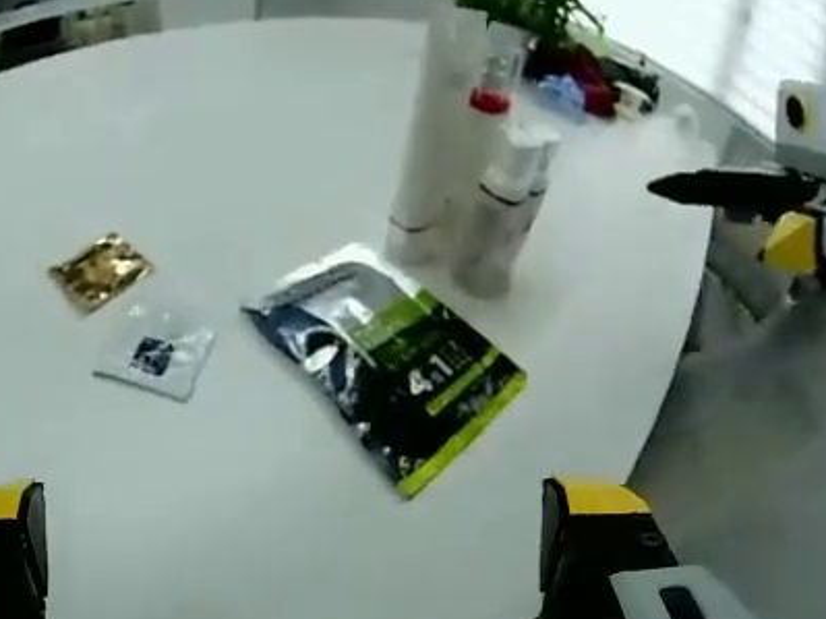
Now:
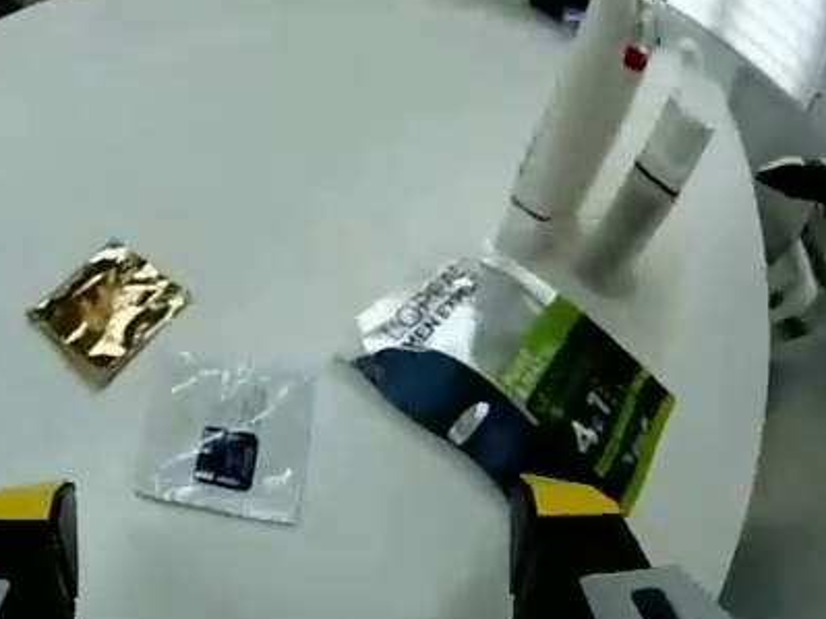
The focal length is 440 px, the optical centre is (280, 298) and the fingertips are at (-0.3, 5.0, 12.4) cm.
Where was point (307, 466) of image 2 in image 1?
[202, 367]
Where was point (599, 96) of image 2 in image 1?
[438, 132]
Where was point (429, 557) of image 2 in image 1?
[274, 438]
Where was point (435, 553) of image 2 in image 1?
[279, 436]
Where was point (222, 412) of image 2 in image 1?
[156, 331]
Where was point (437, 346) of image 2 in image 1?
[307, 309]
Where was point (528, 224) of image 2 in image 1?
[402, 236]
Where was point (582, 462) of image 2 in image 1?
[414, 401]
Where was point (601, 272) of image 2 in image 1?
[468, 275]
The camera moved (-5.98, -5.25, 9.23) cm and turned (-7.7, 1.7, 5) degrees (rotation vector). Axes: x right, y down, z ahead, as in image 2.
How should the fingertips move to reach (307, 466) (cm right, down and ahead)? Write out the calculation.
In image 1: (202, 367)
Lens distortion: small
Without the rotation = (202, 367) rotated by (7.7, -1.7, -5) degrees = (193, 315)
Disparity in y = 315 − 466 = -151 px
Pixels from centre = 315 − 298 = 17 px
Depth = (focal length × move down − pixels from centre × move ahead) / disparity = (440 × (-5.25) − 17 × 9.23) / (-151) = (-2310 − 156.91) / (-151) = -2466.91 / (-151) = 16.3 cm
Right of the camera ≈ 1.1 cm
Down from the camera ≈ 6.6 cm
From the fingertips = (right, down, depth) − fingertips = (1.1, 6.6, 16.3) − (-0.3, 5.0, 12.4) = (1.4, 1.6, 3.9) cm
Would closing now pinch that exact spot? no
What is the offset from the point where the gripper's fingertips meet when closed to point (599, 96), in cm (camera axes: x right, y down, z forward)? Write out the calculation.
In image 1: (438, 132)
Lens distortion: too large to triangulate
Depth ≈ 13.6 cm
Right of the camera ≈ 13.7 cm
Down from the camera ≈ -8.7 cm
From the fingertips = (right, down, depth) − fingertips = (13.7, -8.7, 13.6) − (-0.3, 5.0, 12.4) = (14.0, -13.7, 1.2) cm
Would closing now pinch that exact spot? no
